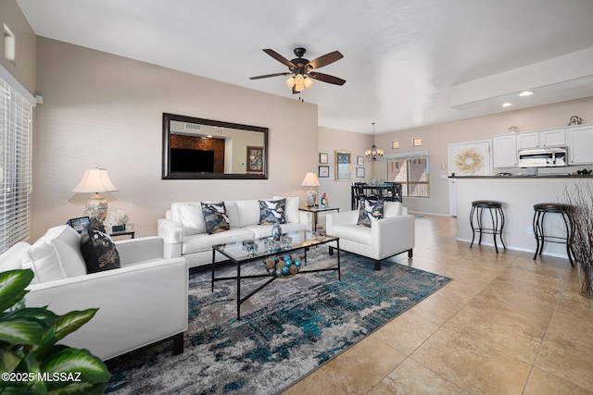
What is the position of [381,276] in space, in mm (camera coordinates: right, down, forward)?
(988, 917, 2965)

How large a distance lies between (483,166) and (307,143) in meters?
4.87

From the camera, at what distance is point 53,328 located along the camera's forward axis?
2.34ft

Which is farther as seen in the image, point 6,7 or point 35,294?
point 6,7

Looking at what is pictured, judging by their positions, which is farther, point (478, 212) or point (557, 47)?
point (478, 212)

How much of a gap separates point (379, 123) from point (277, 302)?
6478mm

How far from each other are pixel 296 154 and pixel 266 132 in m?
0.80

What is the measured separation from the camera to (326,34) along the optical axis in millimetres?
2844

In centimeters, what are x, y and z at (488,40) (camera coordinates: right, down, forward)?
(227, -186, 301)

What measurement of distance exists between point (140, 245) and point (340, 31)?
2983 mm

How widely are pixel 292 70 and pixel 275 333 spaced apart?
2811mm

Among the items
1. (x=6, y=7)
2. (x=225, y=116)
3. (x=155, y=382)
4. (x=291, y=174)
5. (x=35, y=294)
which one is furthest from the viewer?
(x=291, y=174)

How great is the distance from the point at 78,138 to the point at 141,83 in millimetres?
1067

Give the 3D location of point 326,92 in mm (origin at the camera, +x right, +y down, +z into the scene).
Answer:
(563, -1974, 4758)

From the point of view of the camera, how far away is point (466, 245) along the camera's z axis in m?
4.38

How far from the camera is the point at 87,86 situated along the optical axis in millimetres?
3133

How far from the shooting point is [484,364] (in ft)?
5.16

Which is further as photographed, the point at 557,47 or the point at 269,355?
the point at 557,47

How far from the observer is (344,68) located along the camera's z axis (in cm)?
374

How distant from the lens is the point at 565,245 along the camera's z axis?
365 cm

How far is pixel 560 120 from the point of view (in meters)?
5.43

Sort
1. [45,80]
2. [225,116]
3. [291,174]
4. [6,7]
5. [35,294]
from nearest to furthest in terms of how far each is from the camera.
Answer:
1. [35,294]
2. [6,7]
3. [45,80]
4. [225,116]
5. [291,174]

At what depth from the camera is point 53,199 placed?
9.73ft
